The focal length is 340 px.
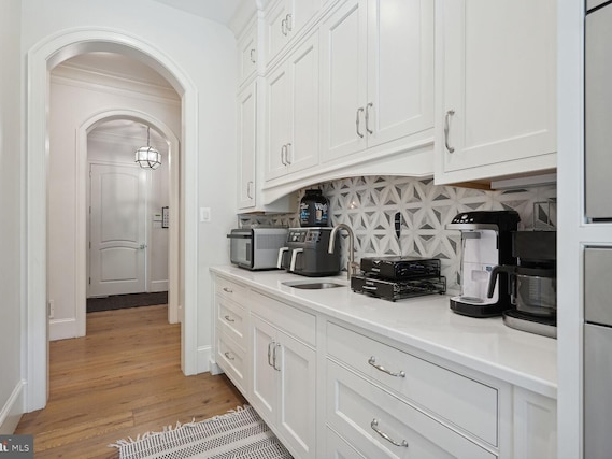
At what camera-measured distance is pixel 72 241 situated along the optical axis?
3.61 m

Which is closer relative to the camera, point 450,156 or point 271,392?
point 450,156

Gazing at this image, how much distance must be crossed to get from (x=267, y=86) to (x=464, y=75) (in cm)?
165

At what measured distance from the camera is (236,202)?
2.88m

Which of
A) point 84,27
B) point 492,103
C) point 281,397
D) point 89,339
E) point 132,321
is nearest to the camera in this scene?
point 492,103

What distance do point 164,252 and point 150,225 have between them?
22.7 inches

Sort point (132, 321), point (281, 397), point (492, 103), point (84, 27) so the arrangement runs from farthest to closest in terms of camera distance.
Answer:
point (132, 321) > point (84, 27) > point (281, 397) > point (492, 103)

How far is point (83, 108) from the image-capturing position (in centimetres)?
367

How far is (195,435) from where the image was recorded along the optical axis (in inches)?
72.9

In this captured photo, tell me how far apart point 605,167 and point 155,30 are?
297 centimetres

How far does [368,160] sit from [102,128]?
5775 millimetres

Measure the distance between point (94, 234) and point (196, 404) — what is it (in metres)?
4.91

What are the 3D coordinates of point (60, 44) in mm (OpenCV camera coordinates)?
(-1637, -1234, 2266)

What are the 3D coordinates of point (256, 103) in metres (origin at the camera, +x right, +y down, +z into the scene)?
(-0.36, -0.92, 2.51)

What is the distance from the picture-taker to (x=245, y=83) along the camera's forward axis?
2.69 m

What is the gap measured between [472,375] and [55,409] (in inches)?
99.2

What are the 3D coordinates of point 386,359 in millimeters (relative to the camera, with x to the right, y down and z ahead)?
(240, 388, 1020)

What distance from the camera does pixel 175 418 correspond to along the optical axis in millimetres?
2029

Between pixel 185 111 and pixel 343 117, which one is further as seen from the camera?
pixel 185 111

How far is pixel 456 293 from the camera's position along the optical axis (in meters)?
1.48

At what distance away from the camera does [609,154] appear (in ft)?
1.81

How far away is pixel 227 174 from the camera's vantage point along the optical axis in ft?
9.32

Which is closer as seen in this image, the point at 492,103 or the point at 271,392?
the point at 492,103
